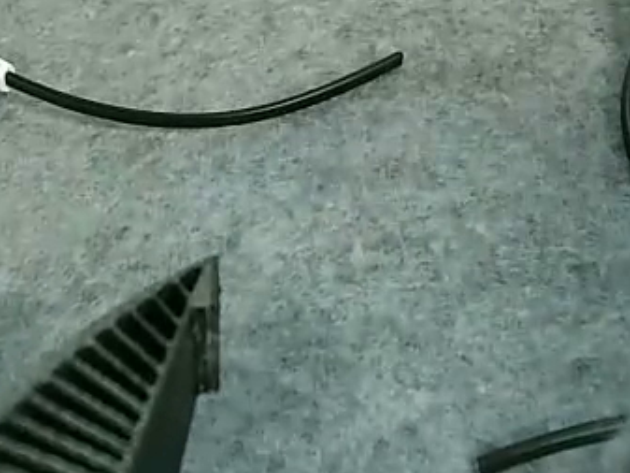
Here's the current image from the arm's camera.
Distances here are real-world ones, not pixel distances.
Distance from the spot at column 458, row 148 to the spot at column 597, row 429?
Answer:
The real-world distance between the spot at column 597, row 429 and the spot at column 458, row 148 is approximately 3.2 in.
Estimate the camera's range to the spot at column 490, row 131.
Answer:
The distance from the camera to the spot at column 490, row 131 is 9.3 in.
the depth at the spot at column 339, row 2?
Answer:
In this image, the depth of the spot at column 339, row 2 is roughly 10.6 in.
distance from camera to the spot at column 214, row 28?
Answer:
The distance between the lens and the spot at column 214, row 28 is 10.4 in.
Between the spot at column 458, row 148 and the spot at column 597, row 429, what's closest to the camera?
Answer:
Comparing how far the spot at column 458, row 148 and the spot at column 597, row 429 are from the camera, the nearer is the spot at column 597, row 429.
